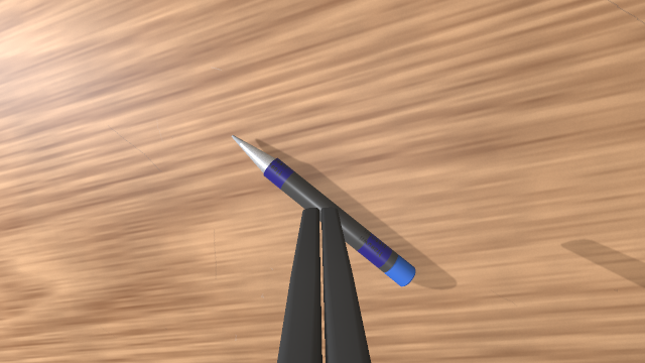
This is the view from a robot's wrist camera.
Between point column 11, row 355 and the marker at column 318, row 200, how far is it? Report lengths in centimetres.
Straight line: 34.2 cm.
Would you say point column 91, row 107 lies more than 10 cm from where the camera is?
Yes
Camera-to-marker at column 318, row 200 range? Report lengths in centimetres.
I'd estimate 16.9 cm.
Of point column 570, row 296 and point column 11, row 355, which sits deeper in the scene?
point column 11, row 355
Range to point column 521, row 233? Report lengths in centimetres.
Depth: 16.3 cm.
